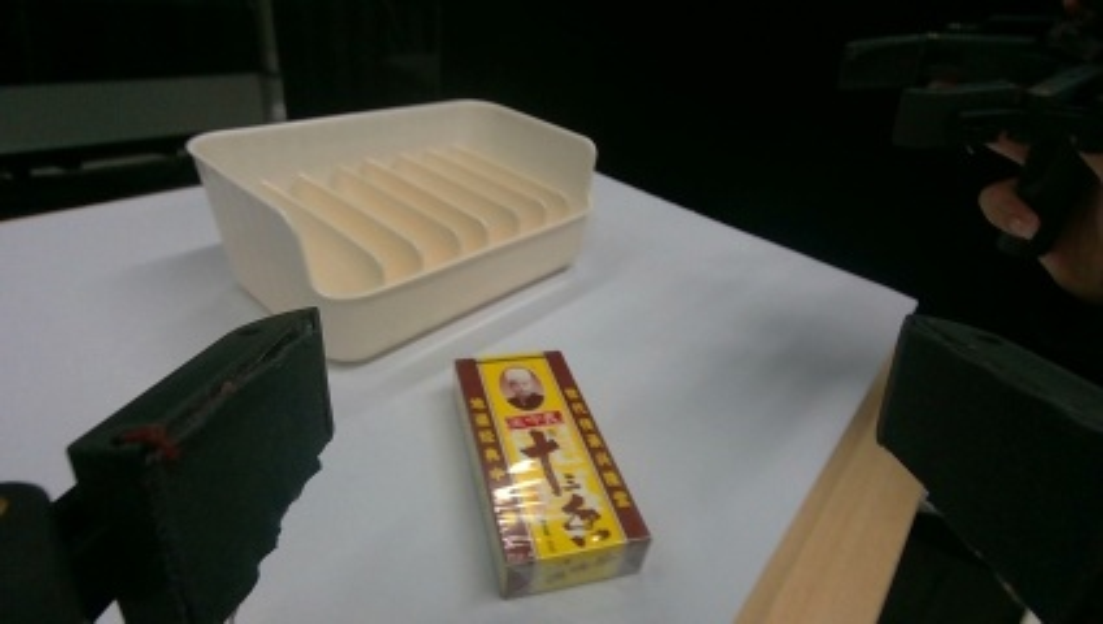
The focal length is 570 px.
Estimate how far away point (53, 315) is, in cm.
31.1
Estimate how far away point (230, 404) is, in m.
0.062
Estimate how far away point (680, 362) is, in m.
0.356
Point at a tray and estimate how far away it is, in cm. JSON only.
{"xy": [430, 292], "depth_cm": 31.5}
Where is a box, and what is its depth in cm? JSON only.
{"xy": [547, 469], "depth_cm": 24.1}
